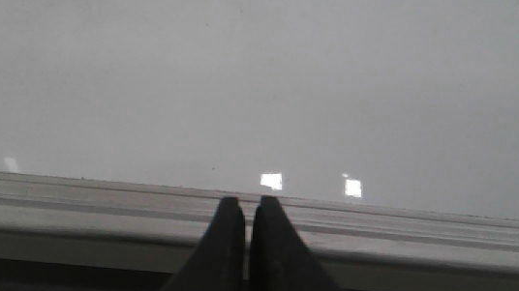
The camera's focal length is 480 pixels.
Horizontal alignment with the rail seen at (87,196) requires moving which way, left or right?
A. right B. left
B
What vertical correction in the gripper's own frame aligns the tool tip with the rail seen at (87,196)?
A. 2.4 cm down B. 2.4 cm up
A
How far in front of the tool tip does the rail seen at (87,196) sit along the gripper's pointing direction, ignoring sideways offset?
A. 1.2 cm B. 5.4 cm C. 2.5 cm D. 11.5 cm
B
